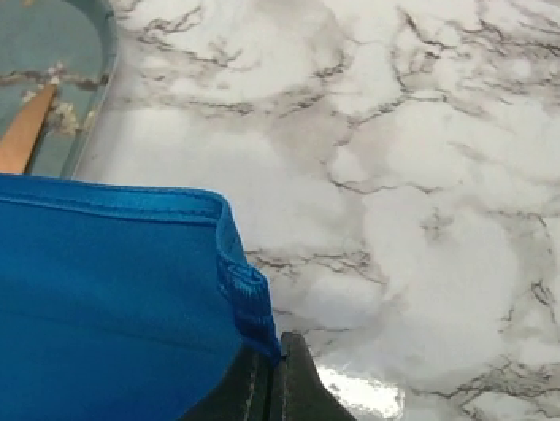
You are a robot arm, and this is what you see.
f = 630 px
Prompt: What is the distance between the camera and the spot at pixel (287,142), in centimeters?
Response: 31.5

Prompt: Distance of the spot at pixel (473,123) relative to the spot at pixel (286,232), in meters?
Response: 0.112

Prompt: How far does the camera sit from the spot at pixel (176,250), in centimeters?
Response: 16.0

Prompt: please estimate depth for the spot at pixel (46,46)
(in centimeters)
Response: 31.8

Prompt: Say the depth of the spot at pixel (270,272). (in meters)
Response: 0.299

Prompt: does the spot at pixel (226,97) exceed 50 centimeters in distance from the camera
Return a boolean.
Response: false

